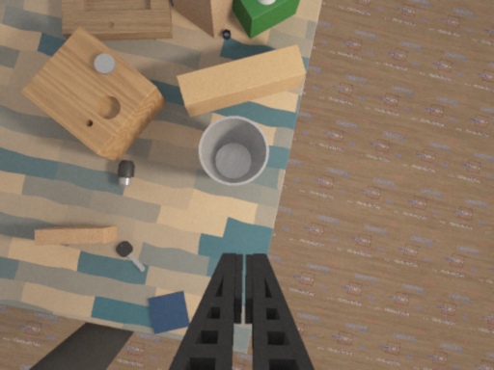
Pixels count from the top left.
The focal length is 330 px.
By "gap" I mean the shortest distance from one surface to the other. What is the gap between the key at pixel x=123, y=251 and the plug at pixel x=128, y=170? 7.9 centimeters
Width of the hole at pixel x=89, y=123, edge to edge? 0.9 centimeters
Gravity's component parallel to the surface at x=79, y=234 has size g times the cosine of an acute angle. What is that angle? 89°
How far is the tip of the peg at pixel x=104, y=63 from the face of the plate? 0.6 centimeters
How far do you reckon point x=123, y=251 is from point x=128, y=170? 11.7 centimeters
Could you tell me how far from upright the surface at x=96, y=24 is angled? 90°
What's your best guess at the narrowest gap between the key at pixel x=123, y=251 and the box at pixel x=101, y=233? 0.7 centimeters
